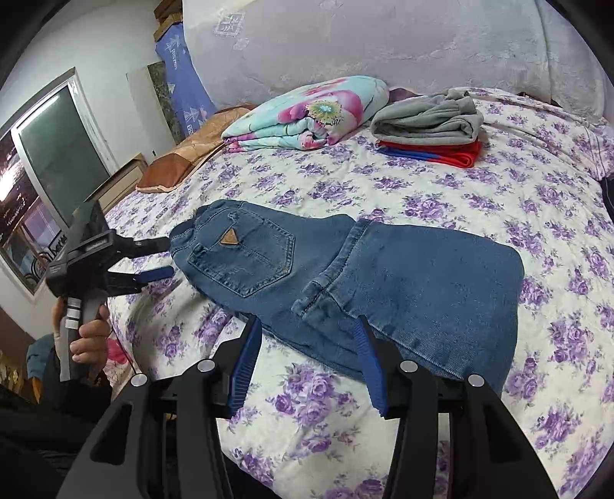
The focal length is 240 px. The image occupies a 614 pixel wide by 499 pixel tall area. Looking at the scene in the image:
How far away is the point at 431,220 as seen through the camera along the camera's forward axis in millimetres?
286

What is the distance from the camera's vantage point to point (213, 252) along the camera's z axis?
11.29 inches

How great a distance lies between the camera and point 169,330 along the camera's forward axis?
260 millimetres

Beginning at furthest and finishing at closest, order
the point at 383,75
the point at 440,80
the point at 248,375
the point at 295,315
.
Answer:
the point at 383,75 → the point at 440,80 → the point at 295,315 → the point at 248,375

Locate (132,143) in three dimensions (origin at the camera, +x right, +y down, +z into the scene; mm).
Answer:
(-1251, -838, 1177)

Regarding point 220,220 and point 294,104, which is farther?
point 294,104

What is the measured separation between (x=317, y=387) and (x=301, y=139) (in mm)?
526

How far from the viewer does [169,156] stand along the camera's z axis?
2.221ft

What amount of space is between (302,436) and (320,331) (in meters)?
0.096

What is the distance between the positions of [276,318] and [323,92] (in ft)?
2.104

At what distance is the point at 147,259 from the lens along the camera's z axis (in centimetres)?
39.2

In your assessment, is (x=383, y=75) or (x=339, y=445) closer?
(x=339, y=445)

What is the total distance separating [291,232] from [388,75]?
0.739 meters

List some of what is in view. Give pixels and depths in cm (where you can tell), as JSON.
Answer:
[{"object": "brown pillow", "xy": [184, 161], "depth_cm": 66.7}, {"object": "folded floral blanket", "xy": [307, 114], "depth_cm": 48.7}, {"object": "flowered bedspread", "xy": [499, 191], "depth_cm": 28.6}, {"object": "blue jeans", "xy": [345, 268]}, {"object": "window", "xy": [58, 145]}]

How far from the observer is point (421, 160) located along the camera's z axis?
0.405 m

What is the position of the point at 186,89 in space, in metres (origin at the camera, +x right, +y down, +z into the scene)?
(-0.774, -1.087, 1.051)

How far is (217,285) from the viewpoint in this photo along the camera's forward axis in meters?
0.269

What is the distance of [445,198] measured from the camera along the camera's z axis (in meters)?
0.308
